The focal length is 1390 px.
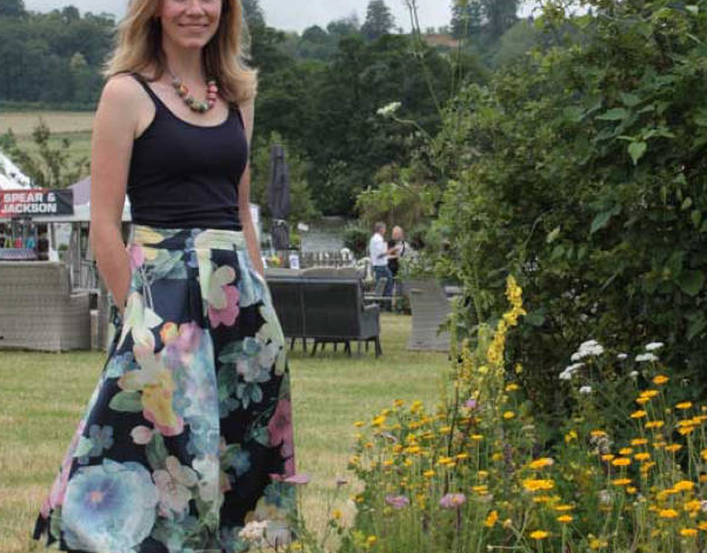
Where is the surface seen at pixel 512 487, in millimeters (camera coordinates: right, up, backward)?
(389, -517, -3405)

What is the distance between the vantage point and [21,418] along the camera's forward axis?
870 centimetres

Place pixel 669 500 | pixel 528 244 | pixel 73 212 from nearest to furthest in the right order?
pixel 669 500
pixel 528 244
pixel 73 212

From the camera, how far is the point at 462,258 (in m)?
4.86

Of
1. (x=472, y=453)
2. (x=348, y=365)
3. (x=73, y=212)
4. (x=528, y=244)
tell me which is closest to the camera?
(x=472, y=453)

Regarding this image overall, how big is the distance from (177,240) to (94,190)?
0.73 ft

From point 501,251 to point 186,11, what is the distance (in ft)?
6.14

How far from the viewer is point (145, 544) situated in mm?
3183

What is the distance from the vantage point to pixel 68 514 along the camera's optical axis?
3.18m

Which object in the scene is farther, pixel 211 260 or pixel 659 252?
pixel 659 252

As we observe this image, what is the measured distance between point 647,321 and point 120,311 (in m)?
1.87

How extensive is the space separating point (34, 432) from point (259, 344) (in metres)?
5.04

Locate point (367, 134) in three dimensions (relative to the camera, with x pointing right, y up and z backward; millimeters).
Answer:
(723, 7262, -71078)

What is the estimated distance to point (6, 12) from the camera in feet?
262

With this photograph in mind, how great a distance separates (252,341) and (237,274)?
0.17m

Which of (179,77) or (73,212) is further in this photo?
(73,212)

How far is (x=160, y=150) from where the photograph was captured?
10.6 feet

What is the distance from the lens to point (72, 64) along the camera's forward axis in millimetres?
68624

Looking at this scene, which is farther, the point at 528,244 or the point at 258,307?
the point at 528,244

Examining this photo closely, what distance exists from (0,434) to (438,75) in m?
53.4

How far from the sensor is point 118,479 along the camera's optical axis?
320 centimetres

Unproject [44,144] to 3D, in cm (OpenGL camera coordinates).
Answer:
(-927, 397, -4183)

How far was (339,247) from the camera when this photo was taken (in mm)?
36700
